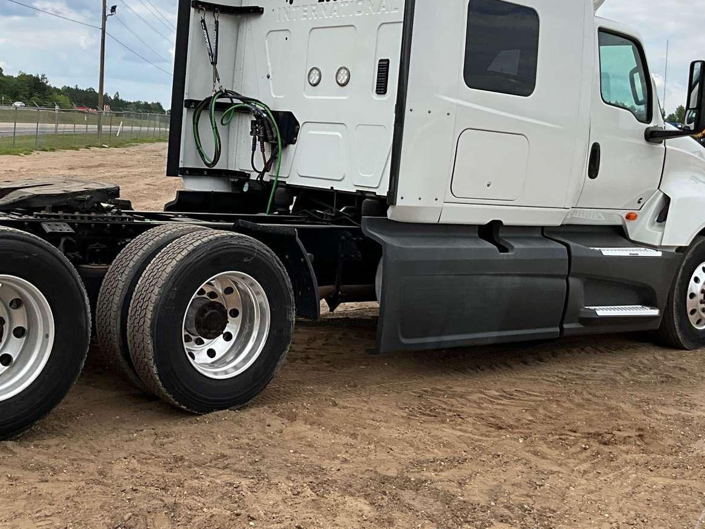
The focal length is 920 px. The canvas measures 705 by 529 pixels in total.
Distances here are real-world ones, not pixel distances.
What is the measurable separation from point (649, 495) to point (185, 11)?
4.57m

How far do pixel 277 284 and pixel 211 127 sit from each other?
86.6 inches

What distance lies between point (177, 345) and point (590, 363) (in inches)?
155

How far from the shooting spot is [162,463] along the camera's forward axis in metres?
4.52

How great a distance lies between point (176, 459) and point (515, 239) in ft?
11.1

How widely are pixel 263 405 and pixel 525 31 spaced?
320 centimetres

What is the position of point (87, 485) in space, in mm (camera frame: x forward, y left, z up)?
(4160, 1196, -996)

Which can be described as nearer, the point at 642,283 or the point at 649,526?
the point at 649,526

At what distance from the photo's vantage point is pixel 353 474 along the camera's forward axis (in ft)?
15.2

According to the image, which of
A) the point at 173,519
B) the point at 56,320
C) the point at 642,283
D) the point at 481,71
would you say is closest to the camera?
the point at 173,519

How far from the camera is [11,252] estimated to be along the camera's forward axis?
434cm

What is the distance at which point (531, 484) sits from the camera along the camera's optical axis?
4759 mm

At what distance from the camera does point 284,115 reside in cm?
677

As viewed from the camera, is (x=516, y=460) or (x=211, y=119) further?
(x=211, y=119)

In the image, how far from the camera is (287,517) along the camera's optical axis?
4028 mm

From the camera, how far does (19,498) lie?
3955mm

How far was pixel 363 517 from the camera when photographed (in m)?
4.12

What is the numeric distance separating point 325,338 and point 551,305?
1.88 m

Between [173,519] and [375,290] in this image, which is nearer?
[173,519]

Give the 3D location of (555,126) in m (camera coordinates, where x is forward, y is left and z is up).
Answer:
(6.99, -1.50, 1.03)

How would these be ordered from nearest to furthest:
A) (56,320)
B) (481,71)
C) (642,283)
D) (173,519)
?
(173,519) → (56,320) → (481,71) → (642,283)

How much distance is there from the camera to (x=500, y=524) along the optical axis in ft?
13.8

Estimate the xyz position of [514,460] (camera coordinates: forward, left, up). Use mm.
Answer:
(5103, -849, -1031)
